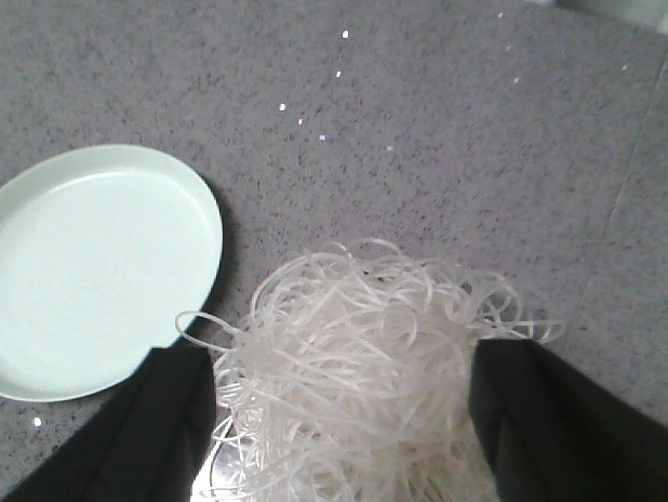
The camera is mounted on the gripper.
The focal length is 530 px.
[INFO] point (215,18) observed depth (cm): 46.8
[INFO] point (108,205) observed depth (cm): 37.8
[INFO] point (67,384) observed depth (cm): 32.1
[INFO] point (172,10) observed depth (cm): 47.8
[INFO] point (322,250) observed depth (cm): 35.3
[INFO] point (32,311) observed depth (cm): 34.8
